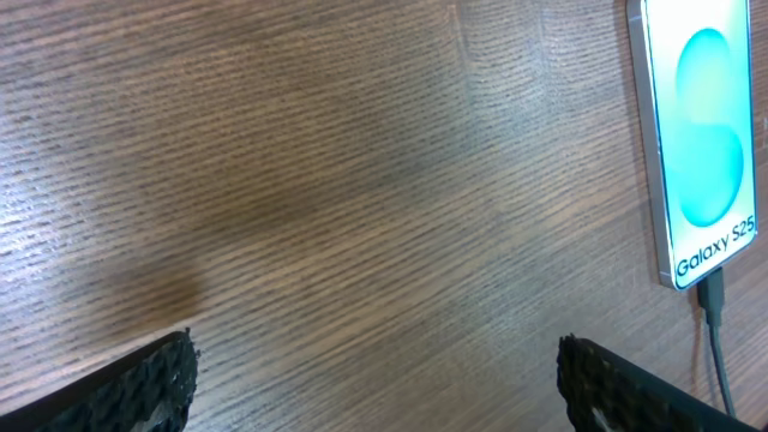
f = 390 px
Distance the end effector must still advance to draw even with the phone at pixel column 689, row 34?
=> 11.6 cm
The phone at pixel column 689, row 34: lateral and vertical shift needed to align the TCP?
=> right: 13.3 cm; up: 7.0 cm
